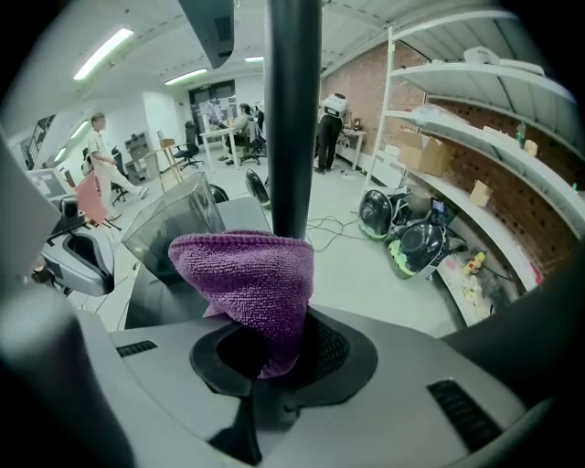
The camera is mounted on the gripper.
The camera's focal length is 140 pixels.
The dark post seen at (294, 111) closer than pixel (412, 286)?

yes

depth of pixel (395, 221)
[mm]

953 mm

